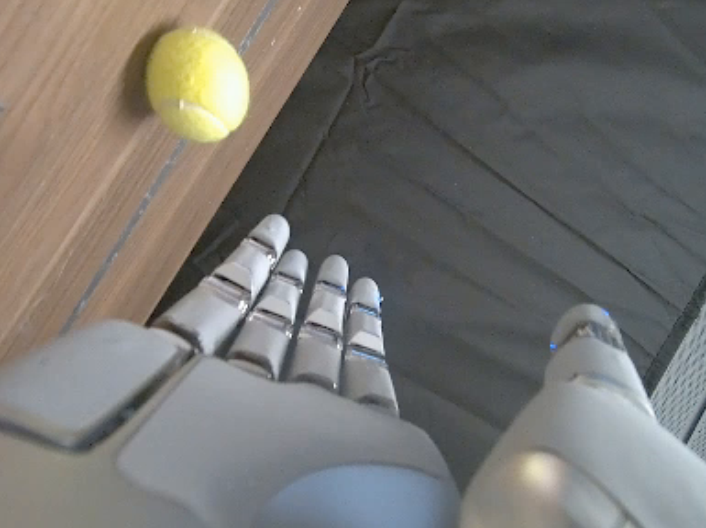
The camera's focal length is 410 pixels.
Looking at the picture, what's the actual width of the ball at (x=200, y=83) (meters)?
0.062
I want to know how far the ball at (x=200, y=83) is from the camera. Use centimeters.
24.7
